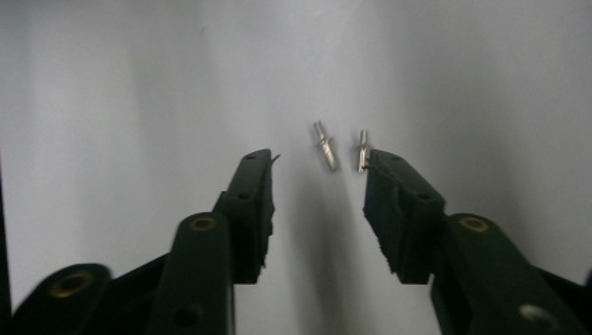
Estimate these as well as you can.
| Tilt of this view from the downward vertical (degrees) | 9° |
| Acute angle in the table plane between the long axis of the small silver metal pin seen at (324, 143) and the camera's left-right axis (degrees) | 68° |
